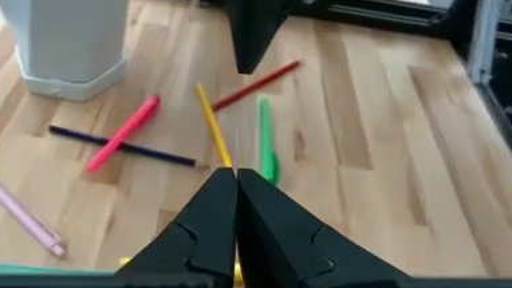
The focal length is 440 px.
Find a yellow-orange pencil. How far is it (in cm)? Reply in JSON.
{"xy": [201, 91], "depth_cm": 53.2}
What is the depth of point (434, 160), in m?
0.50
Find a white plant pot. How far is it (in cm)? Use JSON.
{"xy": [67, 19], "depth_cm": 43.3}
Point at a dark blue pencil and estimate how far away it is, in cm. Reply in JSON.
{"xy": [58, 130], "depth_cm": 45.9}
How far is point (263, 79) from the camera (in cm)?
56.4
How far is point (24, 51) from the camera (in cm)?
46.8
